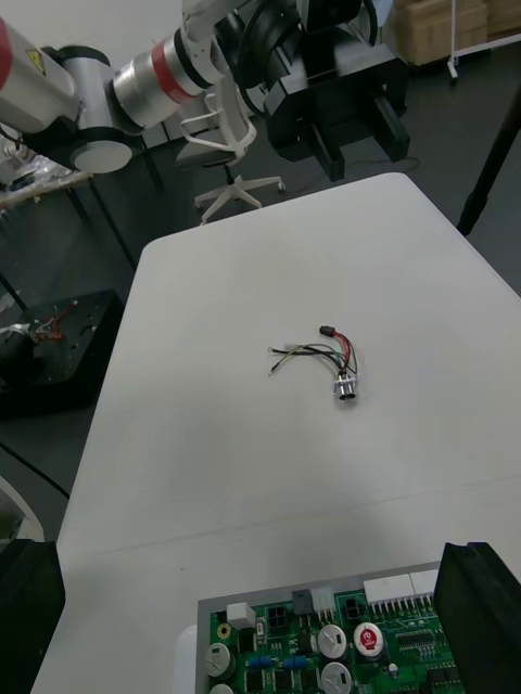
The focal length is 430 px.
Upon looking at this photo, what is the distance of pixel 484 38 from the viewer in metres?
3.775

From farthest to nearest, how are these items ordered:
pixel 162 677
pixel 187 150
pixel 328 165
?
pixel 187 150 → pixel 162 677 → pixel 328 165

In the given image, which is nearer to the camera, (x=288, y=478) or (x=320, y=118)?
(x=320, y=118)

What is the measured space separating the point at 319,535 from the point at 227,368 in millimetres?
328

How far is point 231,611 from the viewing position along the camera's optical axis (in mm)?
282

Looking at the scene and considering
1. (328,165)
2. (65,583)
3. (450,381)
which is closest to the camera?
(328,165)

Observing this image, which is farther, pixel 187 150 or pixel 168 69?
pixel 187 150

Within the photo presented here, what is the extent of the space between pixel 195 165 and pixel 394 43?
3130mm

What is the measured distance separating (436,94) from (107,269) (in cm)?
320.0

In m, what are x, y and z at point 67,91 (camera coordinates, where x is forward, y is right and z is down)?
(0.478, -0.211, -0.291)

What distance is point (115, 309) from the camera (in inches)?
86.16

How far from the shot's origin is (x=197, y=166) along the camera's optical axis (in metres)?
2.591

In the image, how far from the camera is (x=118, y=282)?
8.648ft

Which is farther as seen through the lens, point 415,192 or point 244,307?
point 415,192

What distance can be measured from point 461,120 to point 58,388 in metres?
3.311

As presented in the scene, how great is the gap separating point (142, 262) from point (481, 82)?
3923 mm

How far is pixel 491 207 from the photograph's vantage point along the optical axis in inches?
90.07

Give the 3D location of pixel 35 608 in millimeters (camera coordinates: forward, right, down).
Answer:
(91, -47, 56)

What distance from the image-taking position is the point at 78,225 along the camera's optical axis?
11.824ft

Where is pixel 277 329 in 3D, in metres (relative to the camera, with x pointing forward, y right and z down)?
(0.766, 0.041, -0.034)

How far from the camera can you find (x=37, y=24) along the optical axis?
3.813m

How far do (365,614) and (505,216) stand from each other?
2434mm

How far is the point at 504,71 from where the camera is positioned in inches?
143.83
